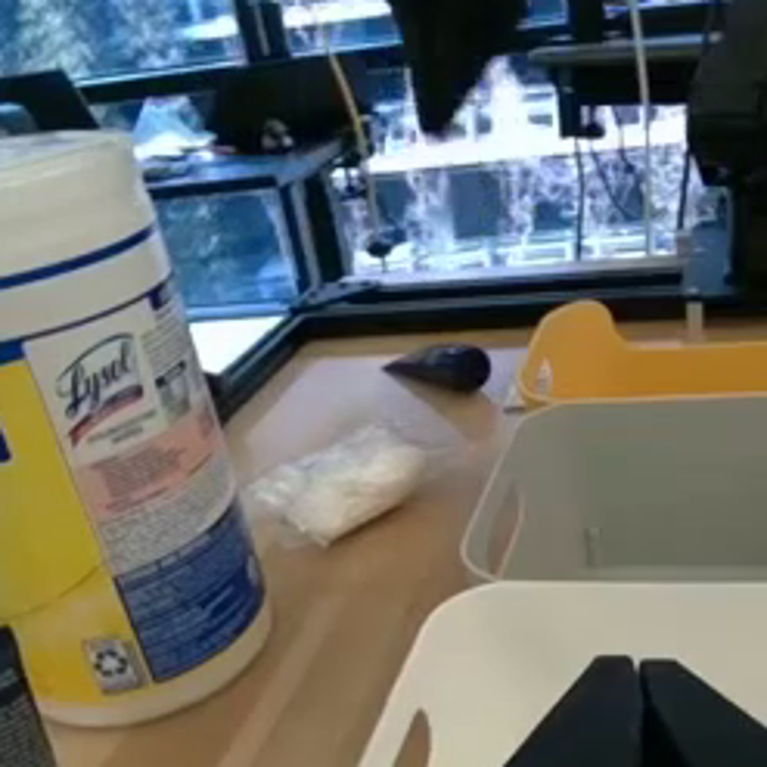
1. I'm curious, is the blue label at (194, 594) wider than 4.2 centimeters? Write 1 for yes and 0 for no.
1
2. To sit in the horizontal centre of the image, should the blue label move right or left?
right
